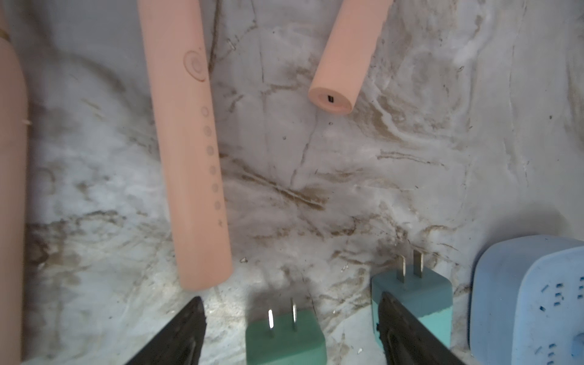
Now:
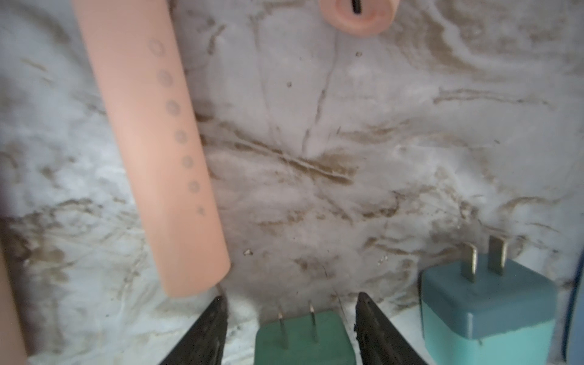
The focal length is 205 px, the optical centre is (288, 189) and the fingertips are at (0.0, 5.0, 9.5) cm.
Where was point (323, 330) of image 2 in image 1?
[301, 323]
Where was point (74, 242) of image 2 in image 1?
[93, 248]
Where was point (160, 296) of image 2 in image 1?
[164, 299]
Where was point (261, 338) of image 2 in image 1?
[251, 333]
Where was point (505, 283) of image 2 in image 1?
[423, 283]
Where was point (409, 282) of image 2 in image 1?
[363, 286]
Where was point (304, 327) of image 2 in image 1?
[286, 321]
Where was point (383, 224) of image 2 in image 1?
[345, 240]
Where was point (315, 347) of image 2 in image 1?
[295, 334]
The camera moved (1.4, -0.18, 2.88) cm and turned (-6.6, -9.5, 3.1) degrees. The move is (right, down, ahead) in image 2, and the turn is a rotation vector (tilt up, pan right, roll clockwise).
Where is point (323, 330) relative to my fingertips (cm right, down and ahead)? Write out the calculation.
In image 1: (301, 323)
Lens distortion: small
Corrected for the turn = (301, 323) rotated by (6.6, 9.5, -3.1) degrees = (340, 293)
Shift in y = 293 - 330 = -37 px
Pixels from centre = 293 - 189 = 104 px
Depth = (focal length * move down - pixels from centre * move ahead) / shift = (205 * (-0.18) - 104 * 2.88) / (-37) = (-36.9 - 299.52) / (-37) = -336.42 / (-37) = 9.1 cm
Right of the camera ~ 1.6 cm
Down from the camera ~ 5.9 cm
Offset = (right, down, depth) - fingertips = (1.6, 5.9, 9.1) - (0.0, 5.0, 9.5) = (1.6, 0.9, -0.4) cm
Between the fingers? yes
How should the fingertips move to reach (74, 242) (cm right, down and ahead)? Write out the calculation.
In image 1: (93, 248)
Lens distortion: small
Corrected for the turn = (93, 248) rotated by (6.6, 9.5, -3.1) degrees = (155, 226)
Shift in x = 155 - 74 = 81 px
Pixels from centre = 155 - 288 = -133 px
Depth = (focal length * move right - pixels from centre * move ahead) / shift = (205 * 1.4 - (-133) * 2.88) / 81 = (287 - (-383.04)) / 81 = 670.04 / 81 = 8.3 cm
Right of the camera ~ -8.7 cm
Down from the camera ~ 2.0 cm
Offset = (right, down, depth) - fingertips = (-8.7, 2.0, 8.3) - (0.0, 5.0, 9.5) = (-8.7, -3.0, -1.2) cm
Between the fingers? no
